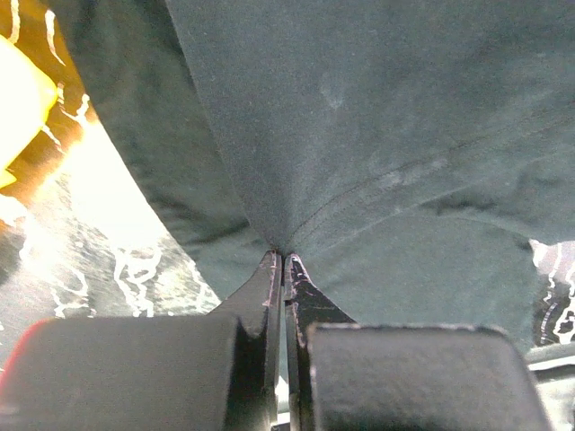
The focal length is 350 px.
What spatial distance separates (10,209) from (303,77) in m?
0.175

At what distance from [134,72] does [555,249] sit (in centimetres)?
31.8

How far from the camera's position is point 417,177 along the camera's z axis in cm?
22.6

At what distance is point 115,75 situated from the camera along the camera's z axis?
17.2 centimetres

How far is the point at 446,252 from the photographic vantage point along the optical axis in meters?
0.251

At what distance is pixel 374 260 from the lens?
0.242 metres

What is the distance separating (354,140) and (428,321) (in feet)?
0.511

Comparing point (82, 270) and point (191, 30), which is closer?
point (191, 30)

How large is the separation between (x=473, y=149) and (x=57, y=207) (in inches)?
9.98

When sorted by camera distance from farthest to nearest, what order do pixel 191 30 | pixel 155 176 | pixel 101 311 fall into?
pixel 101 311 → pixel 155 176 → pixel 191 30

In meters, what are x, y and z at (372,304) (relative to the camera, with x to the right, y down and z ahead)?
(0.061, 0.063, 0.256)

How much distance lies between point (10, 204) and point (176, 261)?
0.093 metres

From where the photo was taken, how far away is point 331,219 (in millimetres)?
222

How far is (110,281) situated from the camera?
21.3cm

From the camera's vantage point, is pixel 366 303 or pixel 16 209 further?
pixel 366 303

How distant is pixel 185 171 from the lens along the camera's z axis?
19.7 cm

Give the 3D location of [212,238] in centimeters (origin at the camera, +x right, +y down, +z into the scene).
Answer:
(-4.6, 1.2, 21.2)

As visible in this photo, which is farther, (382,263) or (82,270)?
(382,263)

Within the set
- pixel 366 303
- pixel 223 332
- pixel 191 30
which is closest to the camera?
pixel 223 332

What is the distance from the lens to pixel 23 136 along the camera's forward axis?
0.538 ft

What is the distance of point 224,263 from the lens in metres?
0.220

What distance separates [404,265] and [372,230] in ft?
0.130

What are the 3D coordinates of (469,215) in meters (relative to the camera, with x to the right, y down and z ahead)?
(0.126, -0.003, 0.242)
